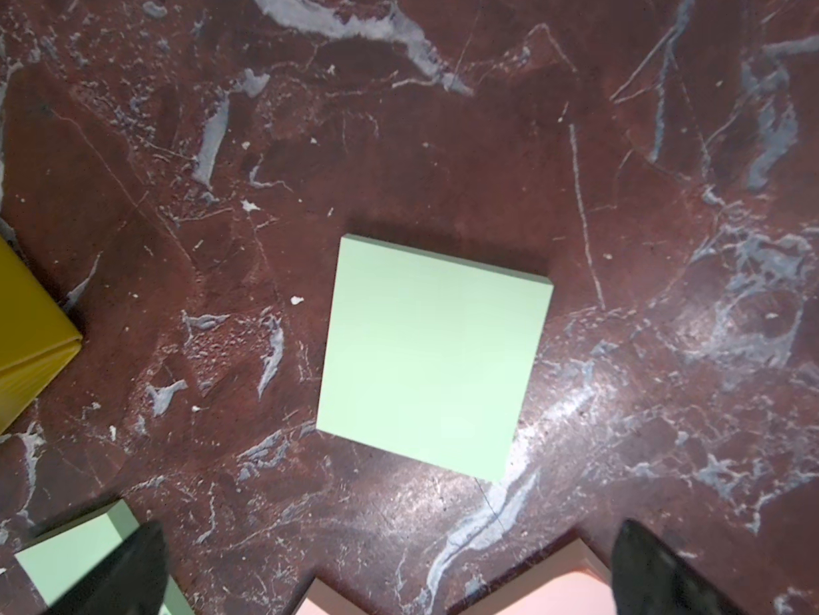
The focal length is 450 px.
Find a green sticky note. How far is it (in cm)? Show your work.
Location: (435, 324)
Edge pixels: (328, 332), (527, 382)
Apparent span = sqrt((527 - 328)^2 + (382 - 332)^2) = 205 px
True span: about 7.7 cm
Distance from the camera = focal length * true span / apparent span = 450 * 7.7 / 205 = 16.9 cm
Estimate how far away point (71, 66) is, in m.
0.185
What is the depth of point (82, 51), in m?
0.182
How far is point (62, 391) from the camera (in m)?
0.227
